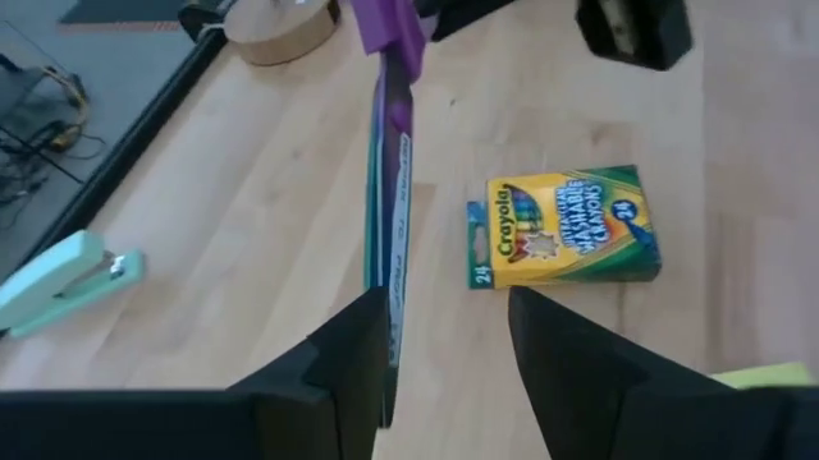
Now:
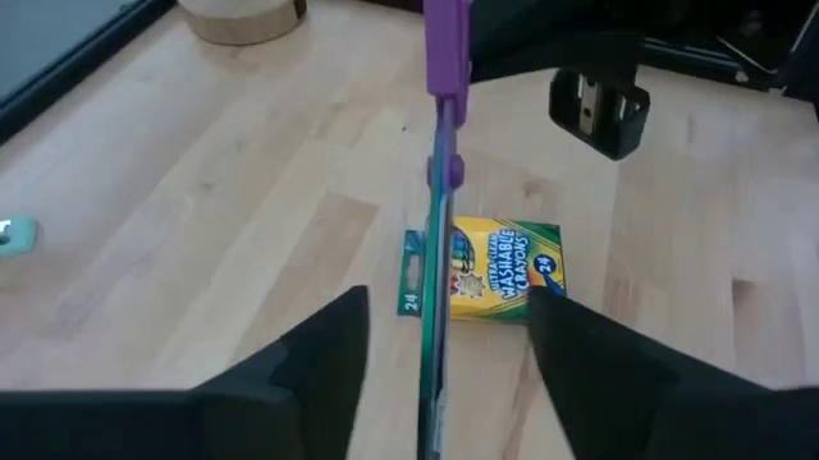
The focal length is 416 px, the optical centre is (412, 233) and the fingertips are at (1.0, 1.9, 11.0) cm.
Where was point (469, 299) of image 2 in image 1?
[541, 261]
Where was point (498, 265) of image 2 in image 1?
[570, 219]
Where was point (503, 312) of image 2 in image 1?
[581, 269]
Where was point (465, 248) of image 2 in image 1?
[530, 208]
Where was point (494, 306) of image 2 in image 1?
[571, 264]
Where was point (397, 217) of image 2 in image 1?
[458, 191]
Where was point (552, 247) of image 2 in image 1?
[630, 190]
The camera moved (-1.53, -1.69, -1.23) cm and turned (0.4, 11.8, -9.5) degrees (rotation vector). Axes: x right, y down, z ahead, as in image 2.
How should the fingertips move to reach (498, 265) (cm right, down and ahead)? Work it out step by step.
In image 1: (570, 219)
Lens distortion: small
With the camera's turn undone = (570, 219) rotated by (-0.4, -11.8, 9.5) degrees = (478, 241)
Disparity in y = 241 - 265 = -24 px
Pixels from centre = 241 - 233 = 8 px
Depth = (focal length * move down - pixels from centre * move ahead) / disparity = (416 * (-1.69) - 8 * (-1.23)) / (-24) = (-703.04 - (-9.84)) / (-24) = -693.2 / (-24) = 28.9 cm
Right of the camera = (x - centre x) * depth / focal length = (498 - 412) * 28.9 / 416 = 6.0 cm
Down from the camera = (y - centre y) * depth / focal length = (265 - 233) * 28.9 / 416 = 2.2 cm
Offset = (right, down, depth) - fingertips = (6.0, 2.2, 28.9) - (1.0, 1.9, 11.0) = (5.0, 0.3, 17.9) cm
Would the fingertips close on that exact spot? no
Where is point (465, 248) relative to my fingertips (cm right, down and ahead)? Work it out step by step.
In image 1: (530, 208)
Lens distortion: small
With the camera's turn undone = (530, 208) rotated by (-0.4, -11.8, 9.5) degrees = (444, 224)
Disparity in y = 224 - 248 = -24 px
Pixels from centre = 224 - 233 = -9 px
Depth = (focal length * move down - pixels from centre * move ahead) / disparity = (416 * (-1.69) - (-9) * (-1.23)) / (-24) = (-703.04 - 11.07) / (-24) = -714.11 / (-24) = 29.8 cm
Right of the camera = (x - centre x) * depth / focal length = (465 - 412) * 29.8 / 416 = 3.8 cm
Down from the camera = (y - centre y) * depth / focal length = (248 - 233) * 29.8 / 416 = 1.1 cm
Offset = (right, down, depth) - fingertips = (3.8, 1.1, 29.8) - (1.0, 1.9, 11.0) = (2.8, -0.8, 18.8) cm
Would the fingertips close on that exact spot? no
